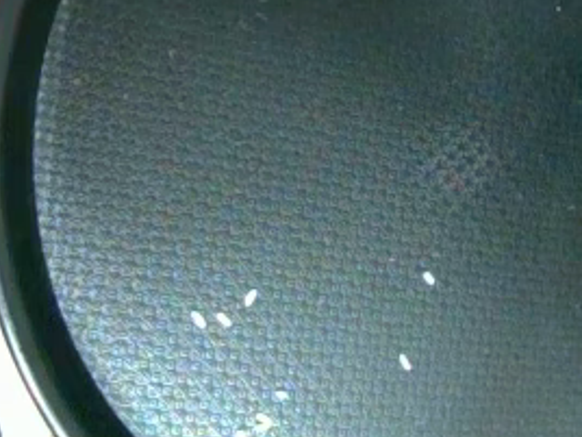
For this image, determine the depth of point (114, 414).
254 millimetres

the depth at point (213, 111)?
257 millimetres

Going by depth from the camera, is point (565, 320) the nearer one relative to point (148, 238)?
No

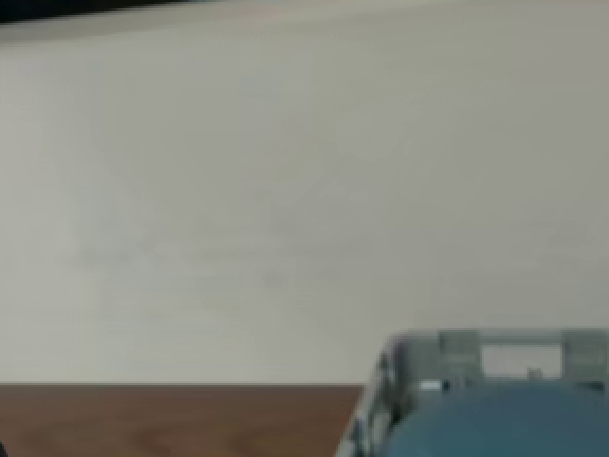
For this image, determine the depth of the plain white wall at (375, 187).
614 millimetres

the depth at point (292, 295)?
663 millimetres

Going by depth from the camera, is point (37, 426) the nearer one relative to point (552, 178)?
No

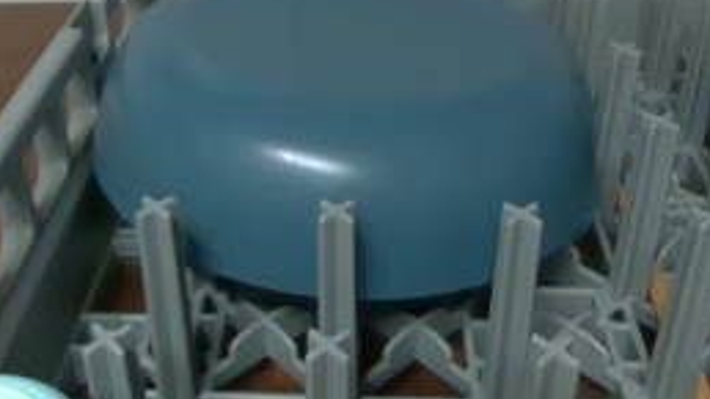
For this image, determine the depth of point (433, 213).
282 millimetres

the depth at point (383, 152)?
282 millimetres

Going by depth from the camera, is point (67, 45) the nearer one relative to point (356, 125)?
No

